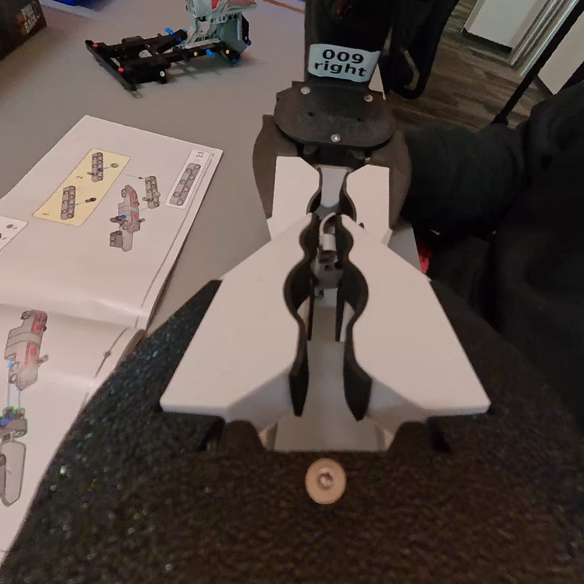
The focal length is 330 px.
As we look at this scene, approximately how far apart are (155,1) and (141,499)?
2.090 feet

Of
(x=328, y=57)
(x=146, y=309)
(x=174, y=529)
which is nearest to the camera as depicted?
(x=174, y=529)

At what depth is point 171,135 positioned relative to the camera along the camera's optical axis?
1.070 ft

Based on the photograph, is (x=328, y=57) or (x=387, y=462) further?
(x=328, y=57)

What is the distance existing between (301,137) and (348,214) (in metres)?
0.052

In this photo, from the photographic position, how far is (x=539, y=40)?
2748 mm

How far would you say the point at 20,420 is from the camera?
18.3cm

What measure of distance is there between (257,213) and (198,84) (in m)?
0.207

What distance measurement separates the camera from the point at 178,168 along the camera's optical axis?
30.6 centimetres

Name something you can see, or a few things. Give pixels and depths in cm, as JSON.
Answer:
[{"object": "open instruction booklet", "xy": [61, 243], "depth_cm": 24.7}]

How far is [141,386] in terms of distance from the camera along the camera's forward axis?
74 millimetres

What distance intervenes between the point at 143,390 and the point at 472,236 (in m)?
0.377

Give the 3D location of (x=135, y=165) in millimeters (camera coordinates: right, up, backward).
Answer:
(-136, 114, -298)

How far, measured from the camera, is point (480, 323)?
3.14 inches

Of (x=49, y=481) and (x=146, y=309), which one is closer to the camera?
(x=49, y=481)

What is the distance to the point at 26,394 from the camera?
0.607 ft

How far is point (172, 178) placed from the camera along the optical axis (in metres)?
0.298

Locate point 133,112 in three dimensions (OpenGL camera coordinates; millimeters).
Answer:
(-157, 182, -332)
